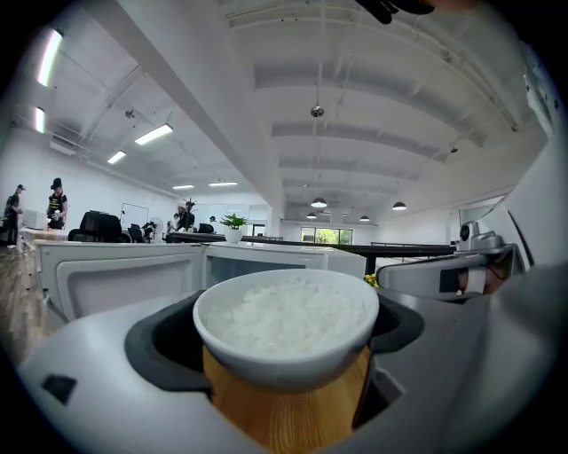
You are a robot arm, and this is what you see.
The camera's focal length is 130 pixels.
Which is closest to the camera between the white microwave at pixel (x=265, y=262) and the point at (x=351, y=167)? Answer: The white microwave at pixel (x=265, y=262).
